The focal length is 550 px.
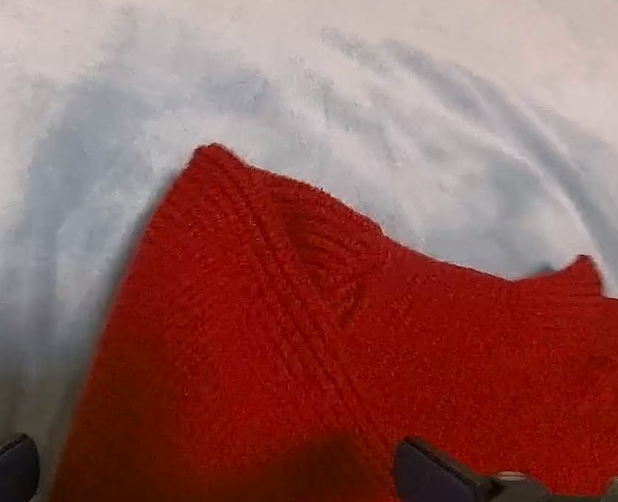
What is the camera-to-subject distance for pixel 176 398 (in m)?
0.156

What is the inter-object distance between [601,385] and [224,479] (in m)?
0.189

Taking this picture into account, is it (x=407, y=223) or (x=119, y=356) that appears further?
(x=407, y=223)

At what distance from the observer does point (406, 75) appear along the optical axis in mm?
318

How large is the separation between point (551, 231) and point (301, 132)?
16.1cm

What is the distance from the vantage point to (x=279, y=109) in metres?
0.260

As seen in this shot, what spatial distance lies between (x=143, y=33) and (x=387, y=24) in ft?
0.540

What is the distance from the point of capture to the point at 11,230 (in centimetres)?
17.8

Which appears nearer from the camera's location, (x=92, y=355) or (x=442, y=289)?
(x=92, y=355)

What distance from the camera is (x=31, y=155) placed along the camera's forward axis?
0.194 meters

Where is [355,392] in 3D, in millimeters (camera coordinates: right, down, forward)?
(16, 47, 180)

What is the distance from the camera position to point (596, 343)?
0.244m

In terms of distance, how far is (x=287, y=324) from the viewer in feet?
0.591

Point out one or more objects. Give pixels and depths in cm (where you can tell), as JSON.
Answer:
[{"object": "pale blue fleece blanket", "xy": [13, 108], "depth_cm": 20.0}, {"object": "red knitted garment", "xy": [310, 352]}]

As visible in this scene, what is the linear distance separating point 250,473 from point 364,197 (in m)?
0.143

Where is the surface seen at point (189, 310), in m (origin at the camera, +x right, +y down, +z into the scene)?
(-0.038, 0.019, 0.172)

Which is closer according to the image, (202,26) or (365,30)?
(202,26)

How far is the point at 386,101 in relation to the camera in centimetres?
29.6
